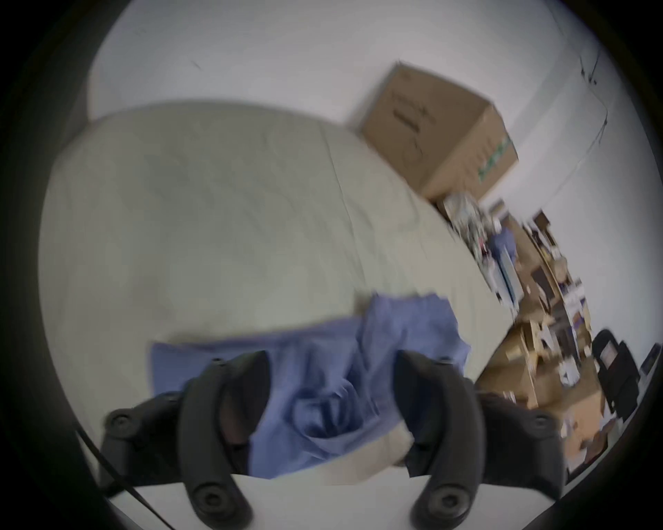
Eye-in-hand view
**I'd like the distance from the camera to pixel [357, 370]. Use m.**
approx. 0.205 metres

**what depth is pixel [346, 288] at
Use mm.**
approx. 289 millimetres

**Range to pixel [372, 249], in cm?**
approx. 36.6 centimetres

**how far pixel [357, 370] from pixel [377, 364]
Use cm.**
approx. 3.0 centimetres

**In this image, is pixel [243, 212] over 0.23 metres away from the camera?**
yes

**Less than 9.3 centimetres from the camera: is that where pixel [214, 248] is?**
no

